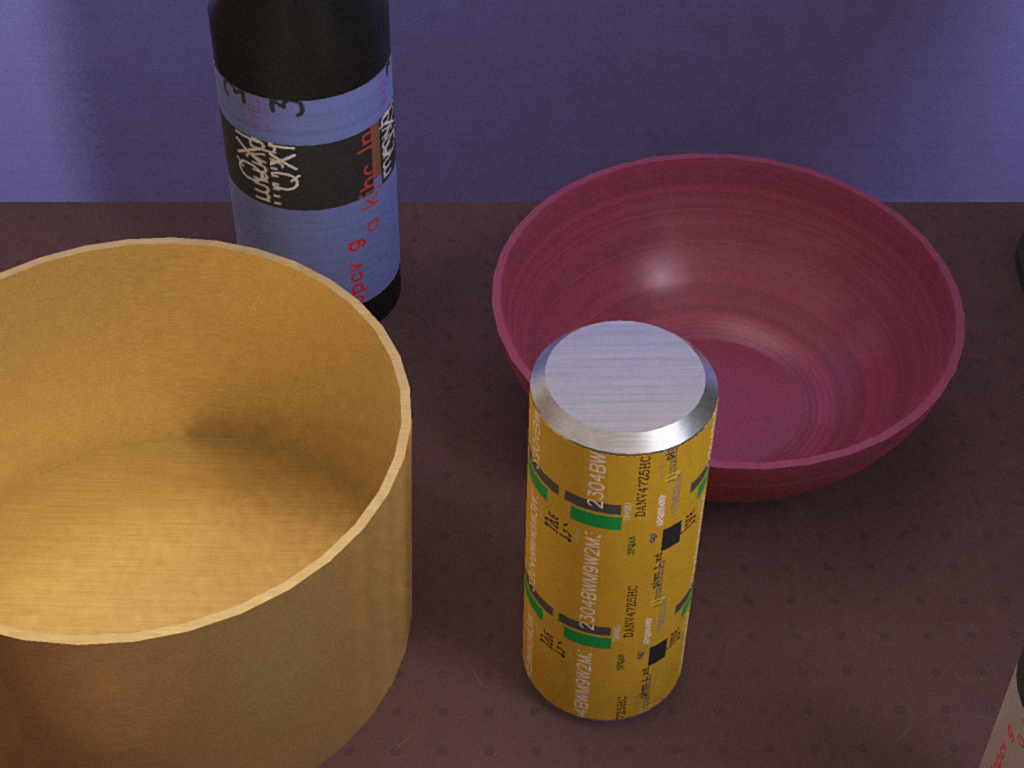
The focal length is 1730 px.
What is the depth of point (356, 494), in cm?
62.3
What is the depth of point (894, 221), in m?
0.656
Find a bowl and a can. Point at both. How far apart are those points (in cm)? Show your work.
Bowl: at (756, 297), depth ≈ 69.0 cm
Can: at (614, 515), depth ≈ 48.5 cm
Offset in the image plane ≈ 9.9 cm
Depth offset = 69.0 - 48.5 = 20.5 cm
Distance = √(offset in the image plane² + depth offset²) = √(9.9² + 20.5²) = 22.8 cm
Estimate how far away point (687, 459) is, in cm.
47.7
